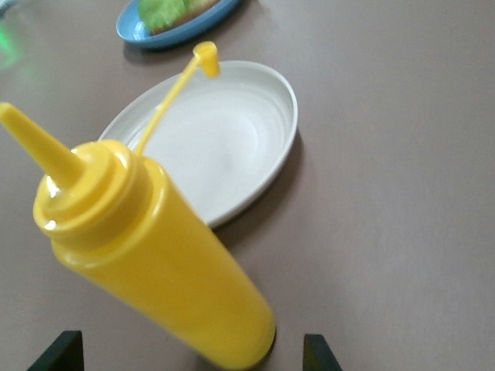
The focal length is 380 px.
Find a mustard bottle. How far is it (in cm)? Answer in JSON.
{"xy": [118, 223], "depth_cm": 11.3}
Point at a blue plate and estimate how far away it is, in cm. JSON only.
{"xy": [133, 32], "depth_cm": 51.9}
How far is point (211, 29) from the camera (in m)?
0.469
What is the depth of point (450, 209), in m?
0.223
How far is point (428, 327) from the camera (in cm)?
19.2
